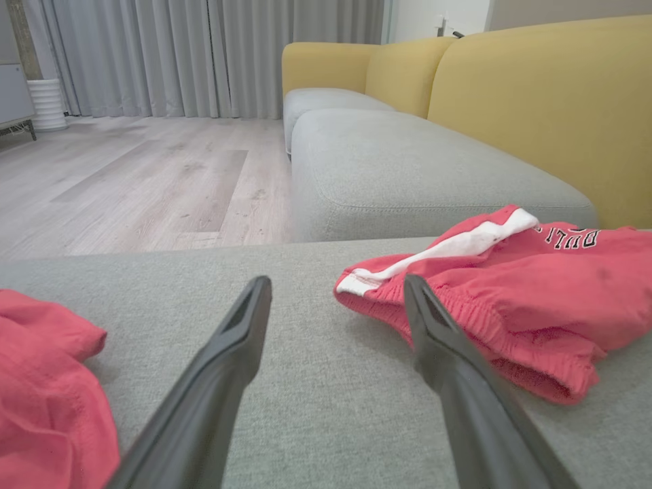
the white ribbed pot z distance from camera: 2.5 metres.
pixel 563,208 depth (from camera): 0.6 metres.
pixel 267,135 camera distance: 2.7 metres.
range delta pixel 334,62 minus the grey sofa cushion at 321,435: 2.4 metres.
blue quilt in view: No.
